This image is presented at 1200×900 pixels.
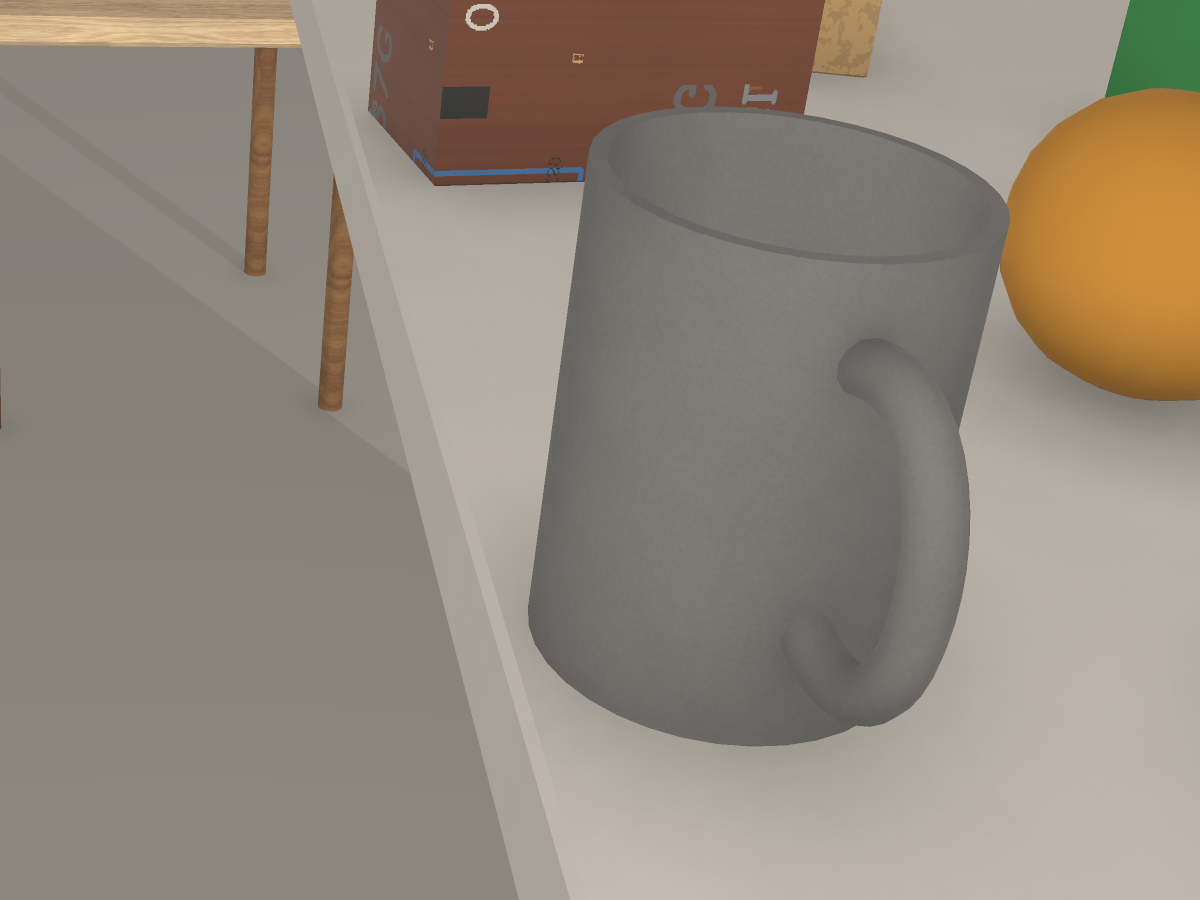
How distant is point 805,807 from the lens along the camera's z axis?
32.3 cm

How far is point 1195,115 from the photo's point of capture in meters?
0.45

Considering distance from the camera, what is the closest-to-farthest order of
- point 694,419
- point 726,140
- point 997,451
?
point 694,419 → point 726,140 → point 997,451

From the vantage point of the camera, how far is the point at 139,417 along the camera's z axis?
2.16 meters

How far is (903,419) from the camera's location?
0.932ft

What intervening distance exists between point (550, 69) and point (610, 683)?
0.847 ft

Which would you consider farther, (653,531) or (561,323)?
(561,323)

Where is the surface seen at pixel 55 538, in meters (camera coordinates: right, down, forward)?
(-0.540, 0.088, 1.922)

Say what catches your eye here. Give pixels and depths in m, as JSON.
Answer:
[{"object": "mug", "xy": [762, 424], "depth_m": 0.307}]

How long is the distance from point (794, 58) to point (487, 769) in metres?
0.29

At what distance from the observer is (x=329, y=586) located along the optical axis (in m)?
1.91

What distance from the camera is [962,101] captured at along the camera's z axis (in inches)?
27.32

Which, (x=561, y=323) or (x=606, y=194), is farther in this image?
(x=561, y=323)

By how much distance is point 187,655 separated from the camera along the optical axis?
5.833 ft

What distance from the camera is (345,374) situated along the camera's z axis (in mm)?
2319

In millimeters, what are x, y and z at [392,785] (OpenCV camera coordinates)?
(-177, 286, 1652)

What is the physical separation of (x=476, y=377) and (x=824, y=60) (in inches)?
11.79

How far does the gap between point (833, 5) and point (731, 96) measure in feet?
0.43
